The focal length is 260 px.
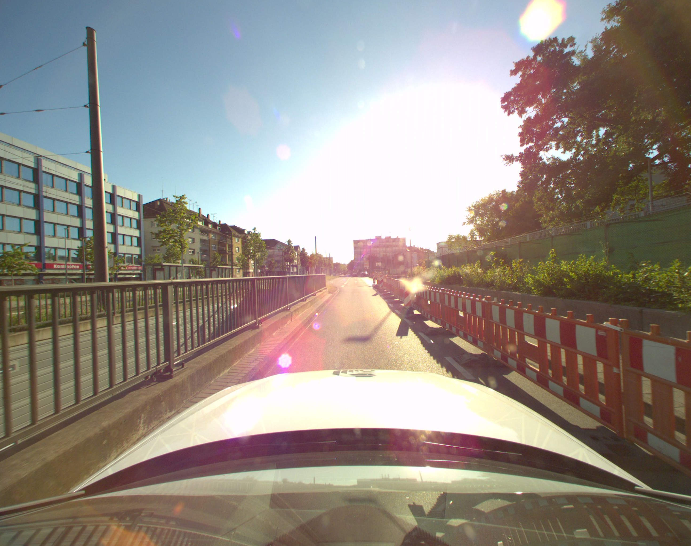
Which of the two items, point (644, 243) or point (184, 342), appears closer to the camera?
point (184, 342)

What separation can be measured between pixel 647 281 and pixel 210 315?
25.3 ft

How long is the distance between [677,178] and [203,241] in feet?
269

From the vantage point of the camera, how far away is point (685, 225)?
19.6ft

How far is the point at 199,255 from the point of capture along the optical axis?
67.7 m

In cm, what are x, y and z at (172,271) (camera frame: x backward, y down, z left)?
(-3069, -6, 2108)

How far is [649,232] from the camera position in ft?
22.0

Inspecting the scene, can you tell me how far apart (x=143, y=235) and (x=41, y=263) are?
2493cm

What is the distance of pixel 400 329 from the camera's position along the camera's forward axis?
685 centimetres

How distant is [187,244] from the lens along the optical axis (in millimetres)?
12717

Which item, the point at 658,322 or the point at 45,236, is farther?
the point at 45,236

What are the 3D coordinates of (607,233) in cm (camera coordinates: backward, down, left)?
(-798, -117, -792)

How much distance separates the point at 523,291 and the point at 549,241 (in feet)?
13.7

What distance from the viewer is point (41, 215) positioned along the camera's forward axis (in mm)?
33731

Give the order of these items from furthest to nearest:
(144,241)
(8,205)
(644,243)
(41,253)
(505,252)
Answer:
(144,241) > (41,253) > (8,205) > (505,252) > (644,243)

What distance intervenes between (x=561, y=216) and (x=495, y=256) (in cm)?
748

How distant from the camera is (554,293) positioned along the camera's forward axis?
6.76 m

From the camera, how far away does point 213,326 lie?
373 cm

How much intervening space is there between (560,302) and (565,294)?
0.22 meters

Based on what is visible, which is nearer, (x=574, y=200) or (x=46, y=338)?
(x=46, y=338)

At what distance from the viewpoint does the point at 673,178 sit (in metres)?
11.2

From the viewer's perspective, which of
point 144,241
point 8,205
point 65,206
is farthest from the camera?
point 144,241

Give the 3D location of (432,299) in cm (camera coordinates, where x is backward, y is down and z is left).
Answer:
(-734, 78, -233)
